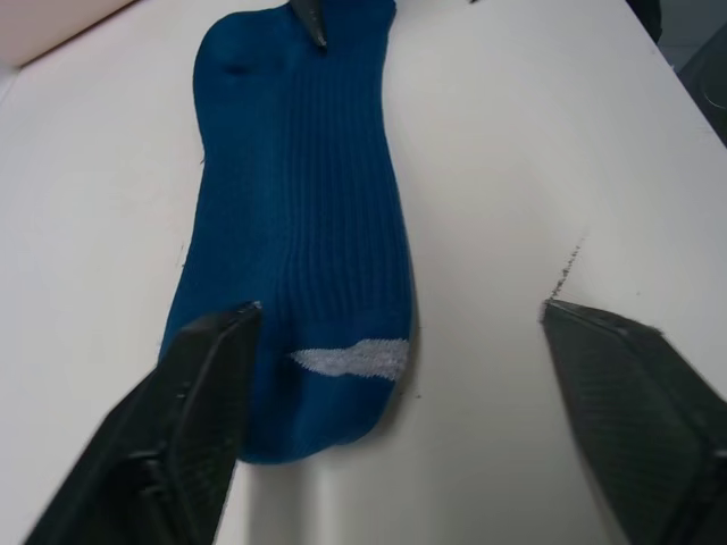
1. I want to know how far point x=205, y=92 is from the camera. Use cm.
~17.8 cm
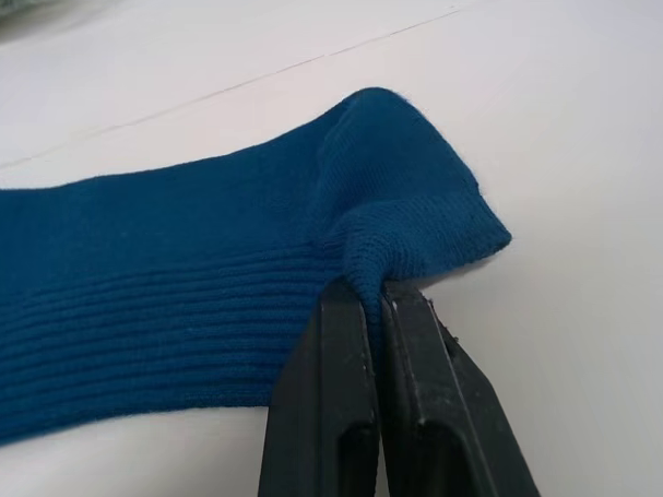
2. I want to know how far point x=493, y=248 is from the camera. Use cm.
~11.4 cm
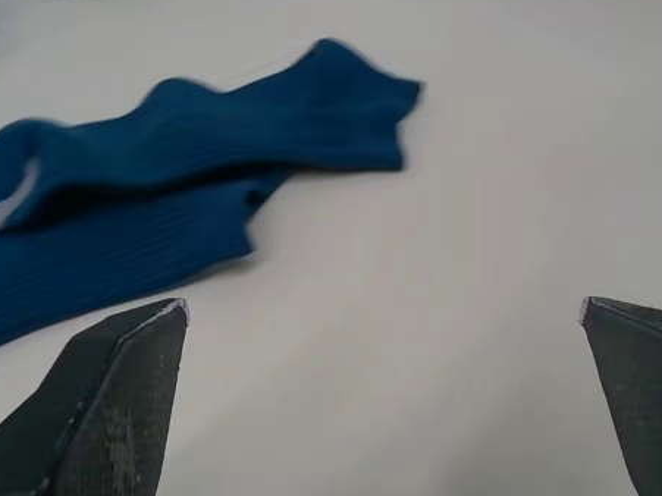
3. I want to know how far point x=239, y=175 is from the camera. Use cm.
~23.0 cm
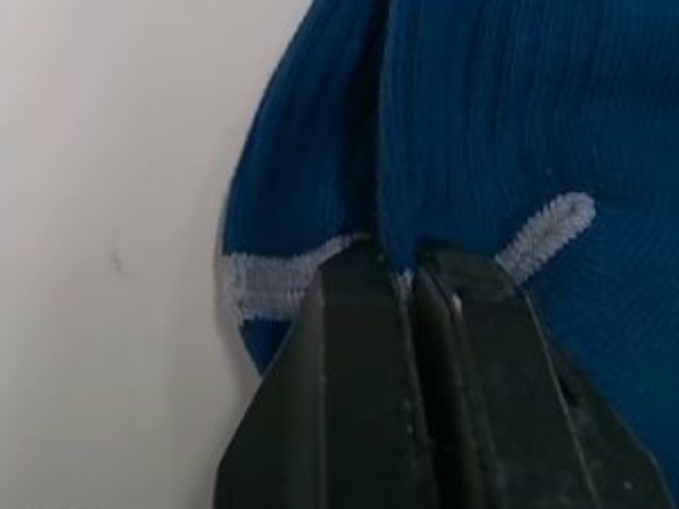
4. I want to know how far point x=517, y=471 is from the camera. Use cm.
~6.3 cm
